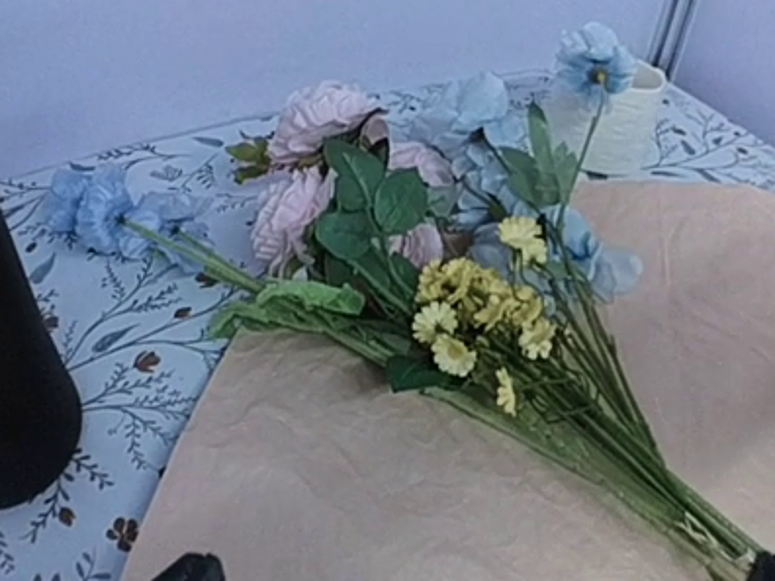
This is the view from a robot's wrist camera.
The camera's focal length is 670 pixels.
Prompt: Of the pale blue bloom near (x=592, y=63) and the green leaf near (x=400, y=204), which is smaller once you account for perspective?
Response: The green leaf

Prompt: Which direction, right or left, gets the pale blue bloom over to the green leaf?
Response: Left

Prompt: Which direction in the image, down or up, should the pale blue bloom be moved toward the green leaf?
Response: Down

